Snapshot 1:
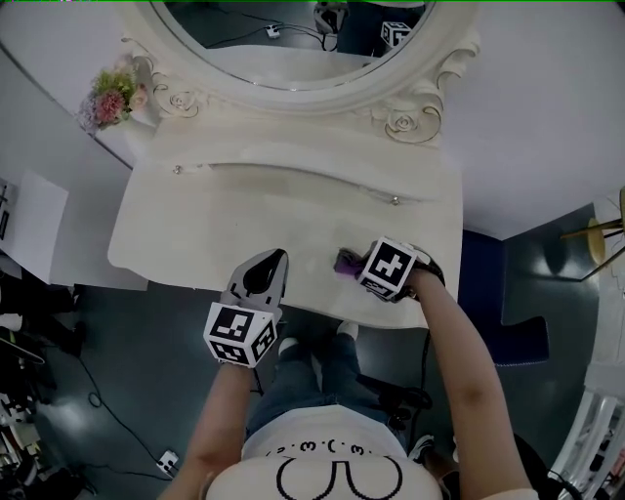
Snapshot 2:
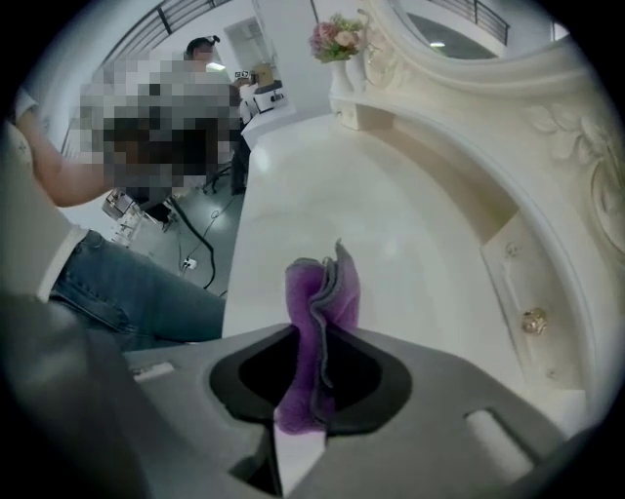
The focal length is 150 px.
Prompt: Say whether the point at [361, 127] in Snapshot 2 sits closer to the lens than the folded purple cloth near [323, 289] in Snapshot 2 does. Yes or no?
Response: no

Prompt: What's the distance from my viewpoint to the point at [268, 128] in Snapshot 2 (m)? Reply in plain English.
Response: Looks like 0.75 metres.

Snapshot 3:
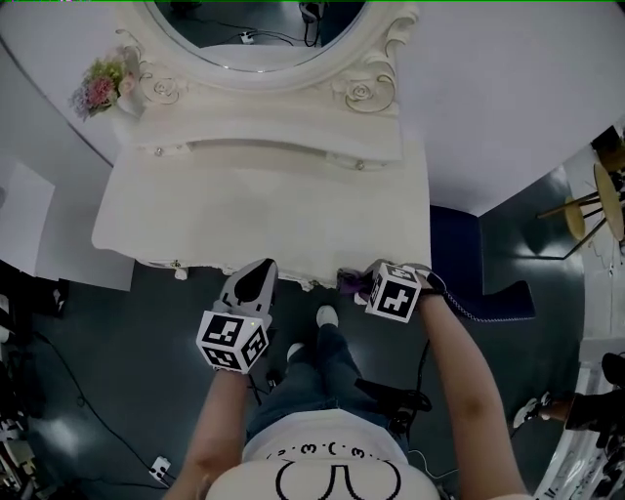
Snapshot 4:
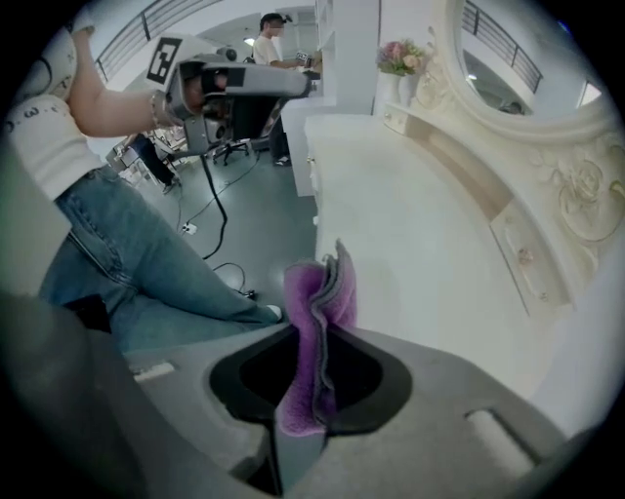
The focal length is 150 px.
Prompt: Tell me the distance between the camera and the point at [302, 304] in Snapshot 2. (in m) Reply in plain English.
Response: Somewhere near 0.10 metres.

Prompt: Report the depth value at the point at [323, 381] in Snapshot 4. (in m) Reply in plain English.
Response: It's 0.09 metres away.

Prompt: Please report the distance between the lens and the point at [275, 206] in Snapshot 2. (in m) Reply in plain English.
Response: I'd say 0.23 metres.

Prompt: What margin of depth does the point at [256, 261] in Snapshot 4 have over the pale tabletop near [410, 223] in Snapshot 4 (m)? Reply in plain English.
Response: The point at [256, 261] in Snapshot 4 is farther by 0.89 metres.

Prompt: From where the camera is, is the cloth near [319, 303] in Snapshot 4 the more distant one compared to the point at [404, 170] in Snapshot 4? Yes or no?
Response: no

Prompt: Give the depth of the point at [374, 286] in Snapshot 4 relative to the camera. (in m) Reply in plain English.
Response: Approximately 0.14 metres.

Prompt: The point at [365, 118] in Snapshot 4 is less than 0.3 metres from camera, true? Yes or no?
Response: no

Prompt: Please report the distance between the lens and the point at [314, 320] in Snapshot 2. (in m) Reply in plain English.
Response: 0.10 metres from the camera.

